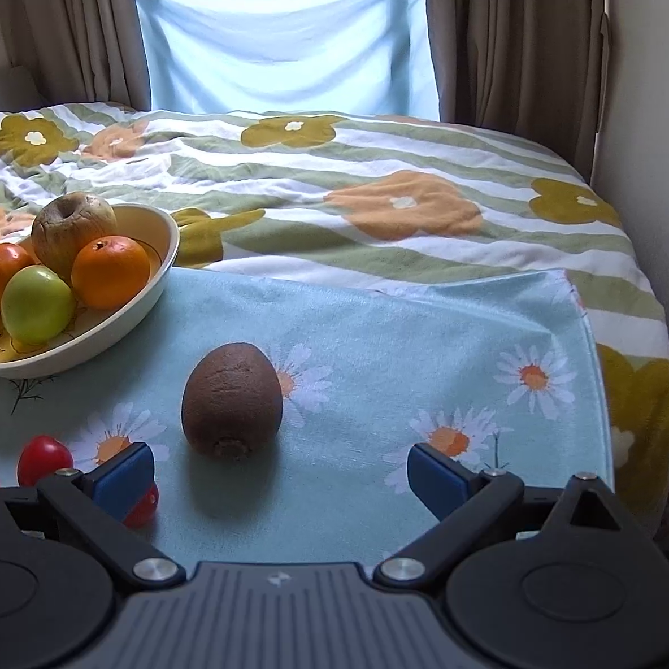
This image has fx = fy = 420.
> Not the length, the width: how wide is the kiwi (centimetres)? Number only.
4.8
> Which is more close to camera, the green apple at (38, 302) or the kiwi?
kiwi
